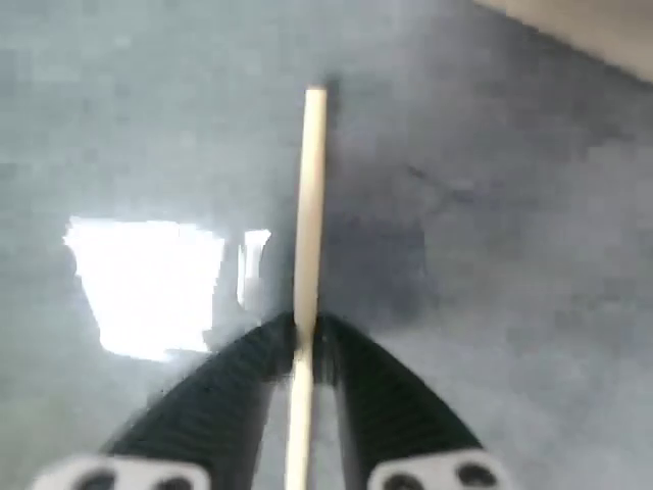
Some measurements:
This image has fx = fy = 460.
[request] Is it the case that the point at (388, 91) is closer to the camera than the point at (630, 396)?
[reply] yep
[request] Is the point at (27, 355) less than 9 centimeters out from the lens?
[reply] nope
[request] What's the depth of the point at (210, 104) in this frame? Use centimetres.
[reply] 11.1
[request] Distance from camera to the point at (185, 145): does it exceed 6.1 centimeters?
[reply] yep
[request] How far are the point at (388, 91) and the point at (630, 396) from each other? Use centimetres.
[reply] 11.2
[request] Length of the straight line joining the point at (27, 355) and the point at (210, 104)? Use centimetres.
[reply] 9.3
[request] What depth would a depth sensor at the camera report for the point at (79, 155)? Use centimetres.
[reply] 11.6
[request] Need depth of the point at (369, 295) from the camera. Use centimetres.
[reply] 12.7
